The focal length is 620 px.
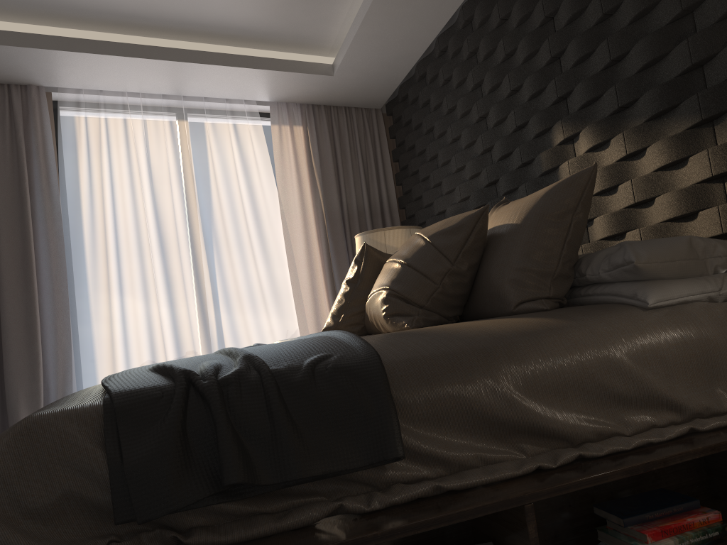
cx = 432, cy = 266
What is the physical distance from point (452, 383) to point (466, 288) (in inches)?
32.1

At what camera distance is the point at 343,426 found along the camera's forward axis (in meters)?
1.32

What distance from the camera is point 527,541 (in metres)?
1.28

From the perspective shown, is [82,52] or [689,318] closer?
[689,318]

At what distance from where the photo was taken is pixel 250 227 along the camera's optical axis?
469 cm

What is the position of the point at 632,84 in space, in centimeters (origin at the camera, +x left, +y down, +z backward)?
(-79, -72, -247)

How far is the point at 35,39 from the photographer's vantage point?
11.8ft

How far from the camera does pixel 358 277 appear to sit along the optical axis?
2.55m

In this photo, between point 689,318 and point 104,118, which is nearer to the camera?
point 689,318

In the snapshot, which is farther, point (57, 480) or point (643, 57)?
point (643, 57)

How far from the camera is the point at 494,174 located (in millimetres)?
3589

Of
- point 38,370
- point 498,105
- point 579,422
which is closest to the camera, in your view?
point 579,422

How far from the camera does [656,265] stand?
73.2 inches

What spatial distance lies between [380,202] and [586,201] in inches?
129

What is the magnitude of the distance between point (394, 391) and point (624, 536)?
0.66 meters

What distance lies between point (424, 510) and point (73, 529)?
0.65 metres

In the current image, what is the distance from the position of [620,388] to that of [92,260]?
3.69 meters

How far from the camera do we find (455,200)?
13.7 ft

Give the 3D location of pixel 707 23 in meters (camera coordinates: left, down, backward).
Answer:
(-0.94, -0.83, -2.13)

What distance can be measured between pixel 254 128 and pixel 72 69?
1.28 meters

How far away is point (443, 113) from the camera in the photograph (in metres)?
4.22

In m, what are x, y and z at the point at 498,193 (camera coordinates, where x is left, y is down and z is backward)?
(-0.38, -0.43, -3.64)

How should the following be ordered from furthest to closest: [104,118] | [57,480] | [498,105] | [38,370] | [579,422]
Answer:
[104,118]
[38,370]
[498,105]
[579,422]
[57,480]
